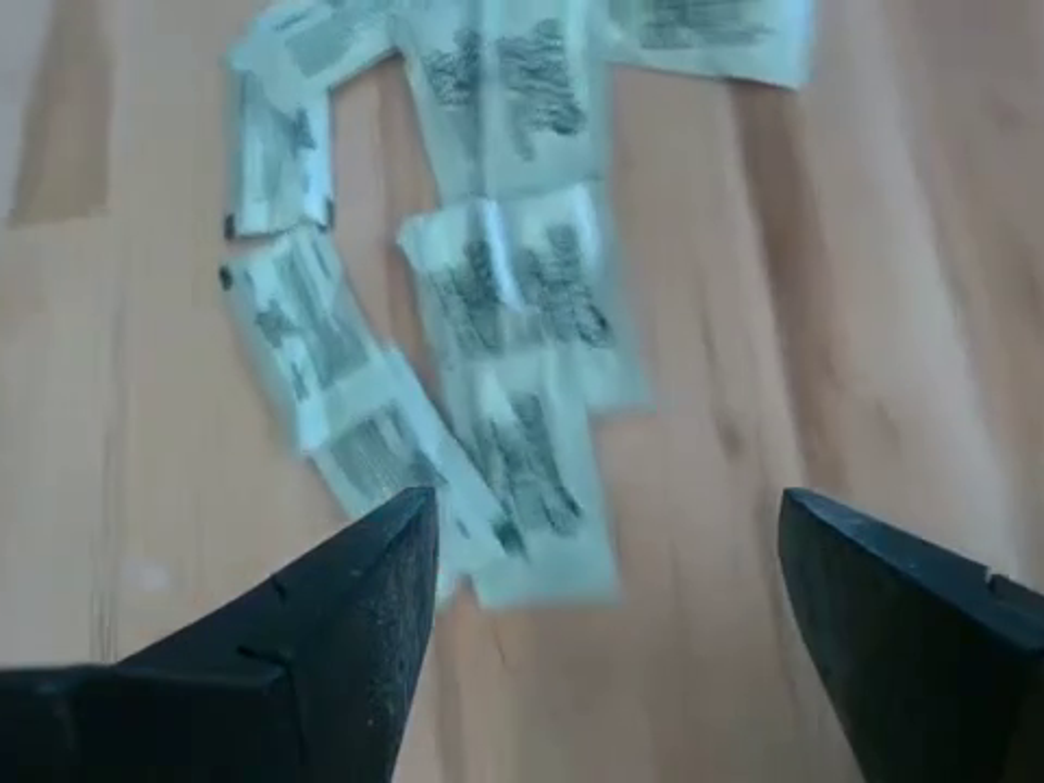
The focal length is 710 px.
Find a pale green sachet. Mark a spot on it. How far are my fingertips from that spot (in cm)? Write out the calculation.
Where the fingertips would meet: at (621, 513), depth: about 10.9 cm
Pale green sachet: at (725, 40), depth: about 19.6 cm
Ahead = object depth - fingertip depth = 19.6 - 10.9 = 8.7 cm
Right of the fingertips: about 3.7 cm
Down from the fingertips: about -11.6 cm
Total distance = sqrt(ahead^2 + right^2 + down^2) = sqrt(8.7^2 + 3.7^2 + (-11.6)^2) = 15.0 cm
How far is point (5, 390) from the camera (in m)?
0.197
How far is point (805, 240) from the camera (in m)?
0.183
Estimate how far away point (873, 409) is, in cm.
17.2
